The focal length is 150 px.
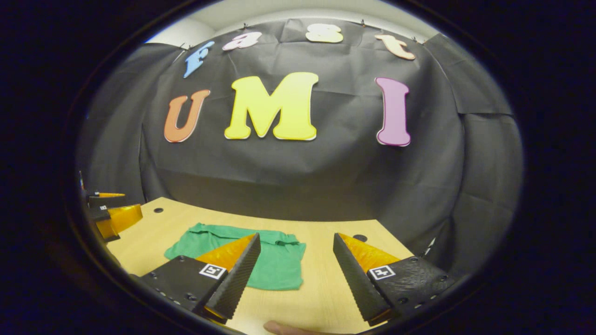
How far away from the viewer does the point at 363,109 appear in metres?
0.461

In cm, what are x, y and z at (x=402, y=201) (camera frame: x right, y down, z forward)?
(43.5, 14.2, 50.6)

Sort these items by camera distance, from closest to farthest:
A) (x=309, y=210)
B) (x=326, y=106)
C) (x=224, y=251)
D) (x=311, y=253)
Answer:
(x=224, y=251) → (x=311, y=253) → (x=326, y=106) → (x=309, y=210)

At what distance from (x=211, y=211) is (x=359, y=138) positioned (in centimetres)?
71.2

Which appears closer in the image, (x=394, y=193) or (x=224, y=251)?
(x=224, y=251)

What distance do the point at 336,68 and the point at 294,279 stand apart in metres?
0.833

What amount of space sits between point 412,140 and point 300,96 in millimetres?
478

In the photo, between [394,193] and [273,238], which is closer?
[273,238]

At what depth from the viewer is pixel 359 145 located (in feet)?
1.573

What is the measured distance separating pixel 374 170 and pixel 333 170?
157 mm

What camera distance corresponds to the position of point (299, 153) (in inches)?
20.18

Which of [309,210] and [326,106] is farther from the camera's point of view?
[309,210]

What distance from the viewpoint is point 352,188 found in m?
0.527

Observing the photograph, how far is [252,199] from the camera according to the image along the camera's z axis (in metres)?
0.557

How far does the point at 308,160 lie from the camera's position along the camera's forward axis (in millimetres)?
511

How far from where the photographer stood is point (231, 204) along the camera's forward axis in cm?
57.1

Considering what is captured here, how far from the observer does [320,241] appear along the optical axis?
450 millimetres

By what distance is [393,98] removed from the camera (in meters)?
0.419

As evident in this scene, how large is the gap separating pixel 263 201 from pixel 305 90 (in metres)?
0.514

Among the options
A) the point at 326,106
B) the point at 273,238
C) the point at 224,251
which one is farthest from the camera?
the point at 326,106

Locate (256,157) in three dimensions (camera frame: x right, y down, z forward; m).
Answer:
(-0.156, -0.057, 0.521)

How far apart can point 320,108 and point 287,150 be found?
0.698 feet

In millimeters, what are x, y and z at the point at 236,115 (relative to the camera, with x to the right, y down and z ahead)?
(-253, -254, 520)
